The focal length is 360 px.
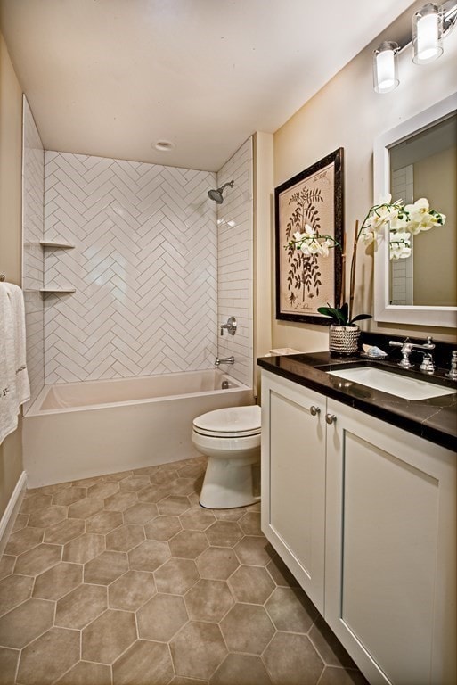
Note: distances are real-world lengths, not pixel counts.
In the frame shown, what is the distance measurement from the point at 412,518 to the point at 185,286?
289 centimetres

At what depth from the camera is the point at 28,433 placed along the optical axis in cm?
227

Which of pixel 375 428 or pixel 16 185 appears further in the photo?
pixel 16 185

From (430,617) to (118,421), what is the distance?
2080 mm

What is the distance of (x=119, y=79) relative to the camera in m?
2.01

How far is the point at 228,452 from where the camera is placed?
196cm

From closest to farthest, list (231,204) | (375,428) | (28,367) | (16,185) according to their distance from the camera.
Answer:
(375,428) → (16,185) → (28,367) → (231,204)

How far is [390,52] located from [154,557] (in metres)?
2.44

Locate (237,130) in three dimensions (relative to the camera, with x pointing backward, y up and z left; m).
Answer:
(-2.62, 1.54, -0.07)

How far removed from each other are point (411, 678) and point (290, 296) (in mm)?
1970

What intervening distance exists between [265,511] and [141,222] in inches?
104

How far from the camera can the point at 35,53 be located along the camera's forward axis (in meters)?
1.81

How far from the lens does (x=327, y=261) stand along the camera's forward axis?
208 cm

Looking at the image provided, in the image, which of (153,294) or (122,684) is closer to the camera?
(122,684)

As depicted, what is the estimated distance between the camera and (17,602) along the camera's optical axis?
142cm

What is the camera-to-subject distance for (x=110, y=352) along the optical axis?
127 inches

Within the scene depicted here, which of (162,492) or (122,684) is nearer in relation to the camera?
(122,684)

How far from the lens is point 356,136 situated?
1.82m

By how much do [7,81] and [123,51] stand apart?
614 mm

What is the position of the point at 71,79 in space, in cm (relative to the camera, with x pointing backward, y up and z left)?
(-201, 147, 88)

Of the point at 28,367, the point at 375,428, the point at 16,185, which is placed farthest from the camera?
the point at 28,367

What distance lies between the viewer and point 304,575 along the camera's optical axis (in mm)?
1325

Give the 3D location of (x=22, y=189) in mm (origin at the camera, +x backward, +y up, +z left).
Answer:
(-2199, 937, 1262)
